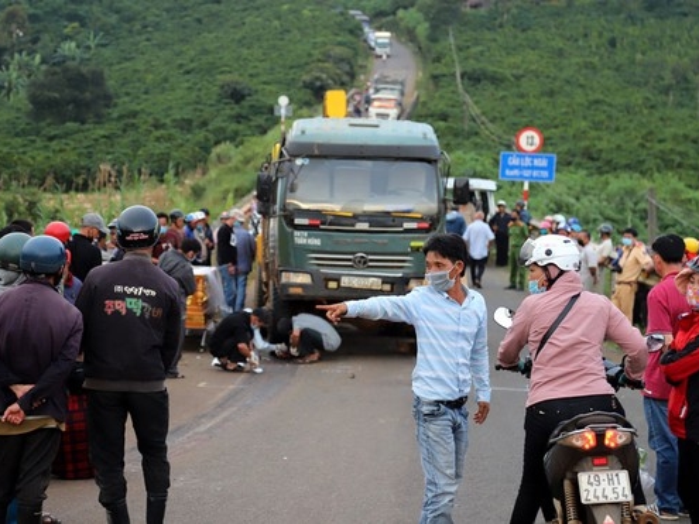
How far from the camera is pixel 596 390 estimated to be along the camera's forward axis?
6415 millimetres

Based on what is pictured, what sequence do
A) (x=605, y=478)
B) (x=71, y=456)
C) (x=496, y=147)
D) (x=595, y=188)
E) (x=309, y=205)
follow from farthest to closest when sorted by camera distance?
(x=496, y=147) > (x=595, y=188) > (x=309, y=205) > (x=71, y=456) > (x=605, y=478)

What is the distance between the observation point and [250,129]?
67591 millimetres

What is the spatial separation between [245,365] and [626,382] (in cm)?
818

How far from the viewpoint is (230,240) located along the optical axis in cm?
1955

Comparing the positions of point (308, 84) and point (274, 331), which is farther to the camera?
point (308, 84)

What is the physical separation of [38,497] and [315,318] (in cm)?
922

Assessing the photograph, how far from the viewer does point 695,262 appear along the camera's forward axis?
6695mm

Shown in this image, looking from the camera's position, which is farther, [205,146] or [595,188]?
[205,146]

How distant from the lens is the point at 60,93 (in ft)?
259

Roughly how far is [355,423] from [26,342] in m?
5.39

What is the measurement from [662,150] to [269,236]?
159 ft

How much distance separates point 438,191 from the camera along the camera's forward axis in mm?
16203

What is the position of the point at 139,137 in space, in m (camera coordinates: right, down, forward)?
(-11.36, -6.71, 67.12)

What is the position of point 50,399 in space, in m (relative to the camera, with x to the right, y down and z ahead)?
(-1.59, 0.73, 6.63)

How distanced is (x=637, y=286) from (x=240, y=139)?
47.5 meters

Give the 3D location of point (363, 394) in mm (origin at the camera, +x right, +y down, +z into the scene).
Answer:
(151, 1417, 13234)

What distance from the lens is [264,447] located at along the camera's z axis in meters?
10.3

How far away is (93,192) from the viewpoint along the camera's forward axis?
125 ft

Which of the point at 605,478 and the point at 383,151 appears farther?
the point at 383,151

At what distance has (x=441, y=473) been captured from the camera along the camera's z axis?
6.70 meters

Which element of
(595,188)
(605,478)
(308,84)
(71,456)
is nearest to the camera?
(605,478)

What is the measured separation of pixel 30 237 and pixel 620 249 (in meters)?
15.2
